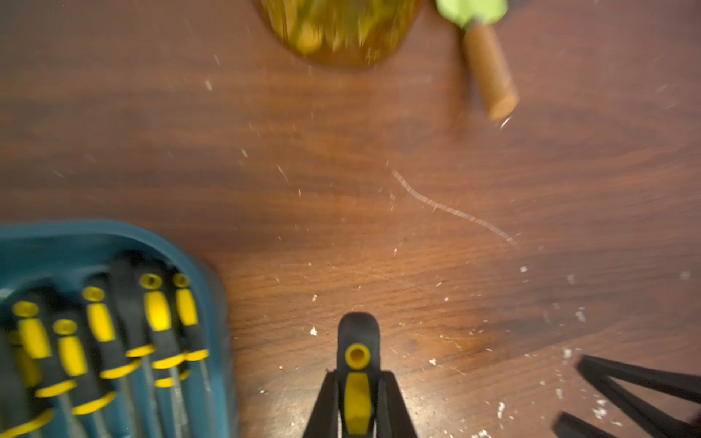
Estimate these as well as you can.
What's the camera depth reading for the surface at 588,44? -> 27.6 centimetres
What's the camera depth reading for the surface at 561,334? -> 24.4 centimetres
What's the camera depth reading for the surface at 431,283? -> 21.5 centimetres
What's the camera depth reading for the surface at 554,256? -> 24.8 centimetres
What's the camera depth reading for the surface at 192,116? -> 18.2 centimetres
What's the camera depth reading for the surface at 113,144? -> 17.0 centimetres
